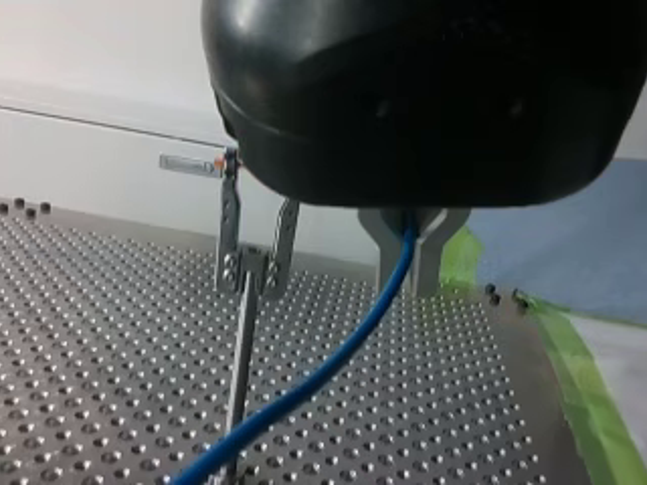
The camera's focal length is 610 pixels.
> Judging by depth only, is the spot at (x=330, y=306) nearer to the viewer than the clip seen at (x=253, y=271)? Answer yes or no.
No.
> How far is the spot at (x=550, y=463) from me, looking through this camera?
Roughly 36.2 centimetres.
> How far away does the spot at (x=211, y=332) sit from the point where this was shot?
Roughly 47.0 centimetres.
